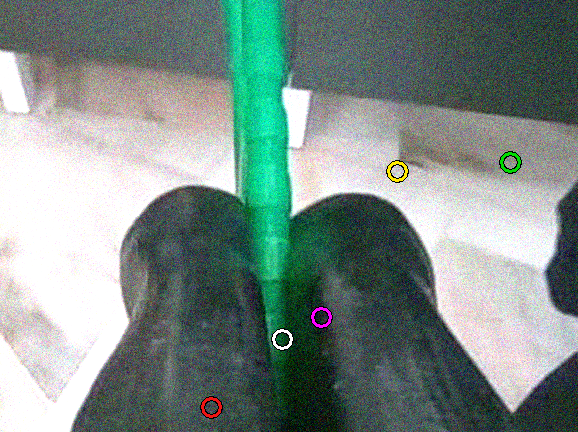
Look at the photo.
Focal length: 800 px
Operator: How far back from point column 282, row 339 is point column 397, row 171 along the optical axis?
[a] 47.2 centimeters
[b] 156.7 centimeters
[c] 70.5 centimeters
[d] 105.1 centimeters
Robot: [d] 105.1 centimeters
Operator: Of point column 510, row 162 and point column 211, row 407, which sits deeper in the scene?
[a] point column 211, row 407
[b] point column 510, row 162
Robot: [b] point column 510, row 162
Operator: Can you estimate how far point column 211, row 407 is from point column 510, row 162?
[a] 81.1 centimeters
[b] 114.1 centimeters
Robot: [b] 114.1 centimeters
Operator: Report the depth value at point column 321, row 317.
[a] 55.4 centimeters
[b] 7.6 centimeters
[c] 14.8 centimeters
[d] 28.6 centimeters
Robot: [b] 7.6 centimeters
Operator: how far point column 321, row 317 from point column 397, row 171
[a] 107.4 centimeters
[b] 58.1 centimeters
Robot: [a] 107.4 centimeters
